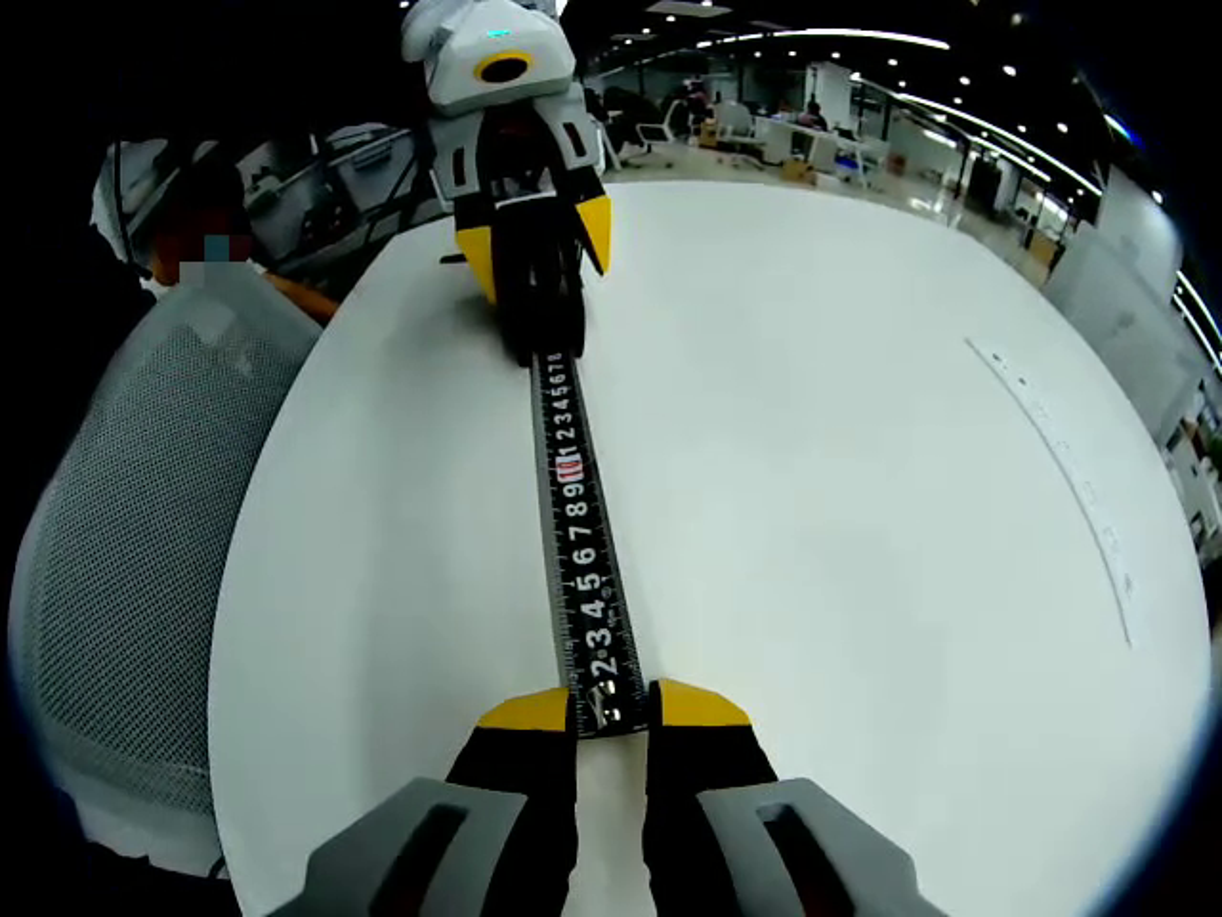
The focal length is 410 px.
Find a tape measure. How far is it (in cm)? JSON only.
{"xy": [596, 644], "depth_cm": 12.4}
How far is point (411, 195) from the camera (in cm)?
78.7
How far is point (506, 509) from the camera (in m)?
0.170
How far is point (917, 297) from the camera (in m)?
0.279
